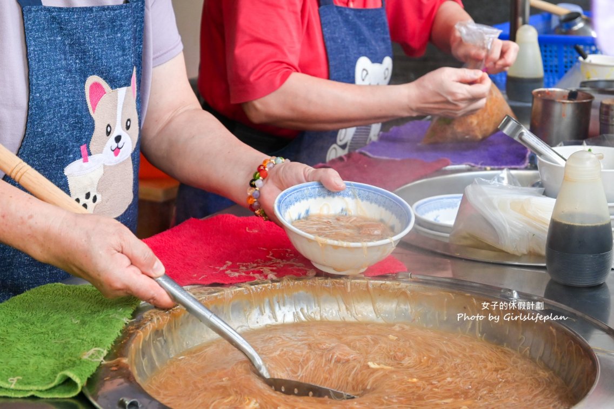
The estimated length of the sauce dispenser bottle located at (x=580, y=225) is 14 centimeters.
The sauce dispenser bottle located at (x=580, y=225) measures 6 centimeters across.
